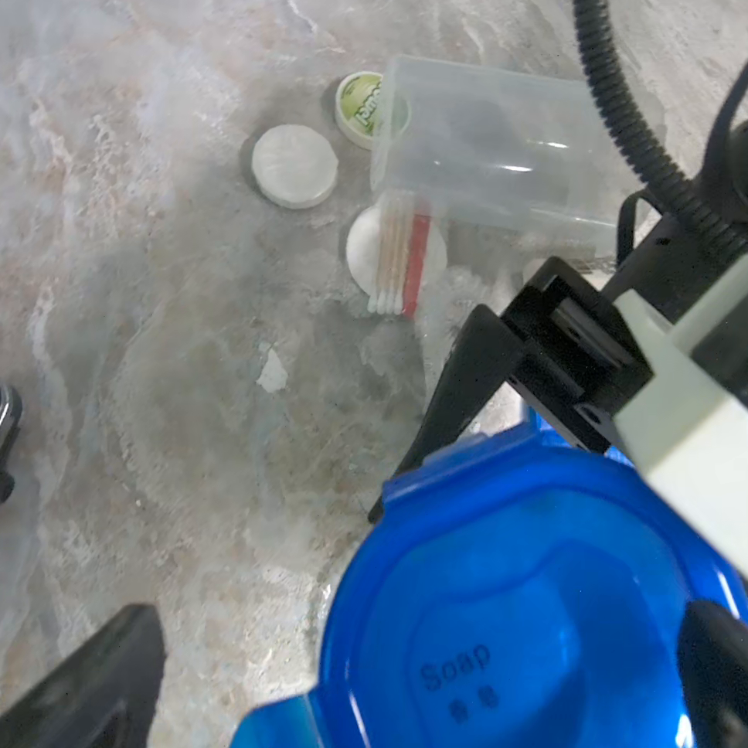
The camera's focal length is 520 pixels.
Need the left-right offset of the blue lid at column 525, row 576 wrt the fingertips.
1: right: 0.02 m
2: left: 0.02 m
1
